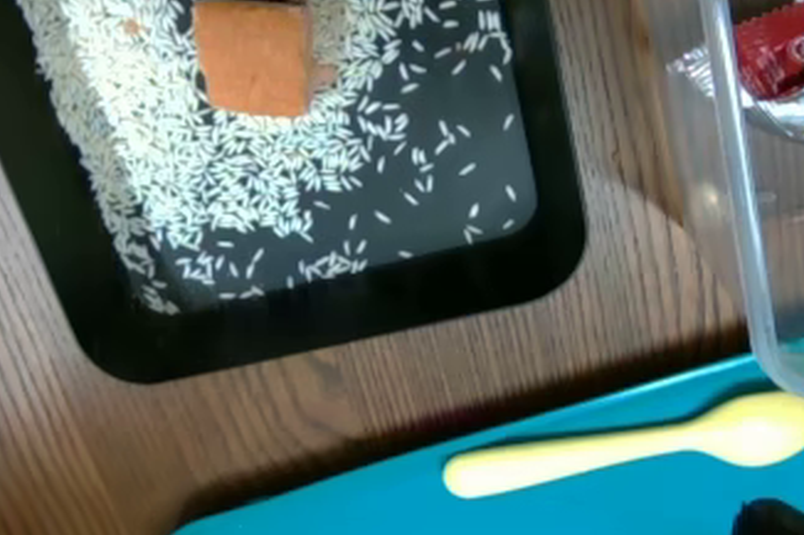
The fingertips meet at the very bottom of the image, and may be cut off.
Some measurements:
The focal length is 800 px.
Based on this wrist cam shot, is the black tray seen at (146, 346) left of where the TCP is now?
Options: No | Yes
Yes

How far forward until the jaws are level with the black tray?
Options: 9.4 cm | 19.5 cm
19.5 cm

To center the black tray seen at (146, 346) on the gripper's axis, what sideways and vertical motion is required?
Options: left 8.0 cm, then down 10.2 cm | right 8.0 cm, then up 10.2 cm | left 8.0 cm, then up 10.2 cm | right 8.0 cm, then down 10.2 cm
left 8.0 cm, then down 10.2 cm

